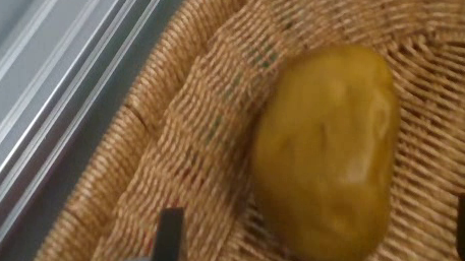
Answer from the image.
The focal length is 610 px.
Query: how wide would u say the yellow-brown potato is
Use millimeters. Return JSON.
Result: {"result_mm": 56}
Query: If you measured the yellow-brown potato with a tape, what would you get along its longest side (millimeters)? Return JSON.
Result: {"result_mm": 91}
Query: How much is the distance from the wicker basket @ (186, 108) to the yellow-brown potato @ (327, 154) (millimeters)? Return JSON.
Result: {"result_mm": 64}
